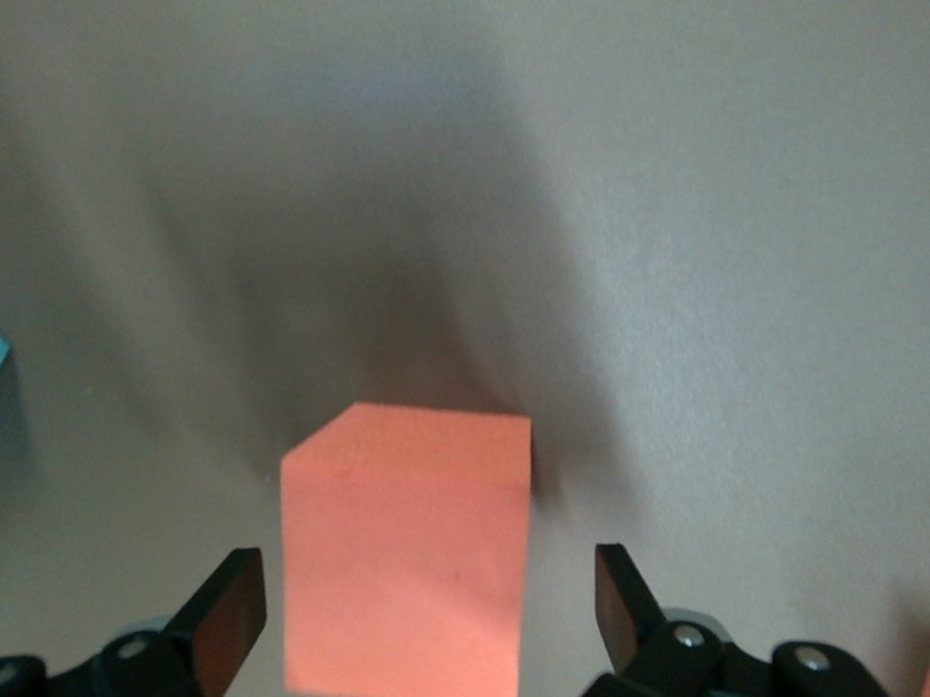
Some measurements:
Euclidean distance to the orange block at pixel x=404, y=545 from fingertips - 4 centimetres
